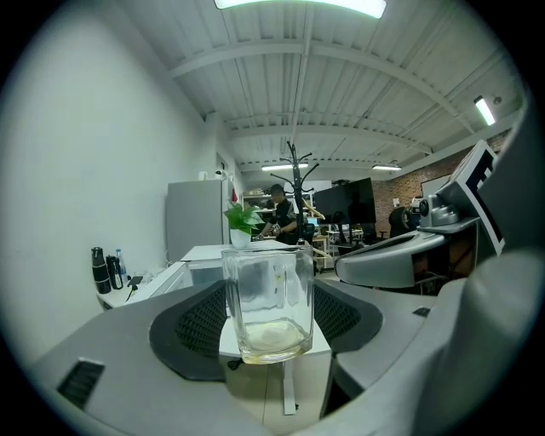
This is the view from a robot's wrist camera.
(1) Which is the more faraway one, the cup at column 267, row 298 or the spot at column 354, row 244?
A. the spot at column 354, row 244
B. the cup at column 267, row 298
Solution: A. the spot at column 354, row 244
(2) Measure the spot at column 235, row 129 to the cup at column 267, row 298, straight line.
A. 2.66m
B. 4.99m
Solution: A. 2.66m
(3) Tell me if the spot at column 288, row 139 is nearer to the camera than 1m.
A. Yes
B. No
Solution: B. No
(4) distance camera the spot at column 340, row 141
A. 1.40m
B. 2.46m
Solution: B. 2.46m
(5) what depth is the spot at column 344, row 303 at
A. 0.09m
B. 0.05m
C. 0.02m
D. 0.03m
Solution: B. 0.05m
(6) What's the camera depth reading for the spot at column 199, row 203?
A. 0.57m
B. 0.91m
Solution: B. 0.91m
(7) Find the depth of the spot at column 378, row 145.
A. 7.41m
B. 2.40m
C. 4.22m
Solution: B. 2.40m
(8) How far does the spot at column 354, row 244 sit from the spot at column 340, row 141?
A. 4.26m
B. 1.18m
C. 0.62m
D. 2.24m
Solution: D. 2.24m
